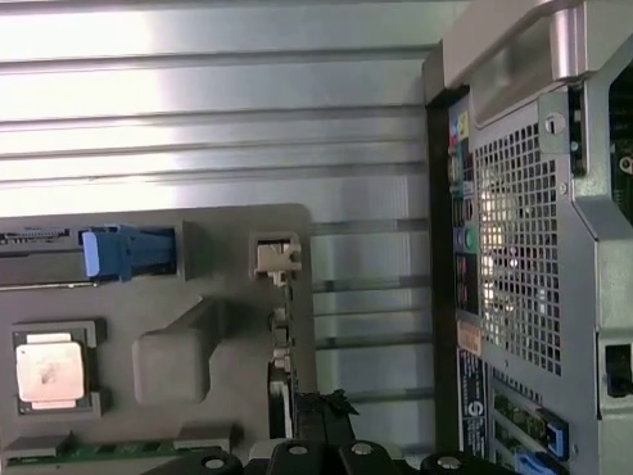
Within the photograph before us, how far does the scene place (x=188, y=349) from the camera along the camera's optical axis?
199mm

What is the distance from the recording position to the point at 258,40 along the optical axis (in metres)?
0.346

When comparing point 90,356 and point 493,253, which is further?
point 90,356

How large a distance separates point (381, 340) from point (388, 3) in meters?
0.232

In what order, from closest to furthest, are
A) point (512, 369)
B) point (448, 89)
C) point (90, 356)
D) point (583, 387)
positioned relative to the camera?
point (583, 387) < point (512, 369) < point (448, 89) < point (90, 356)

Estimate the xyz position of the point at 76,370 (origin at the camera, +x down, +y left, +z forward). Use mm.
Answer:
(86, 155, 316)

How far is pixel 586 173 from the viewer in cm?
20.3

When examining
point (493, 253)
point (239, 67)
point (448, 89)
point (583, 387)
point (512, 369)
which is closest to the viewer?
point (583, 387)

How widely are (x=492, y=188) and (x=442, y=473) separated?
0.209 meters

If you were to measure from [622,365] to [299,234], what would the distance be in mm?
206

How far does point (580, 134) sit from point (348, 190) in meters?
0.169

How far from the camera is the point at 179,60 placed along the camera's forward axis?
34.4 centimetres

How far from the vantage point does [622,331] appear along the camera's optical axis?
0.188 meters

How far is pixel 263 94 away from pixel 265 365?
0.607 feet

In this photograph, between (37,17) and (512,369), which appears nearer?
(512,369)

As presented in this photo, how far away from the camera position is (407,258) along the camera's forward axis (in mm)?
354

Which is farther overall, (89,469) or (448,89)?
(89,469)

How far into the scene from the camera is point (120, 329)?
13.15 inches

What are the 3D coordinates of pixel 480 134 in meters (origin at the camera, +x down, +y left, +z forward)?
(-0.058, -0.092, 0.289)

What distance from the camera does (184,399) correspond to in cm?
19.9

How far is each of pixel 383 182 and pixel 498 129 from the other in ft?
0.331

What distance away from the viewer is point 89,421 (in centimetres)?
33.1

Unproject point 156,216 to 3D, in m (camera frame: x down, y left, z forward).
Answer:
(-0.014, 0.108, 0.338)
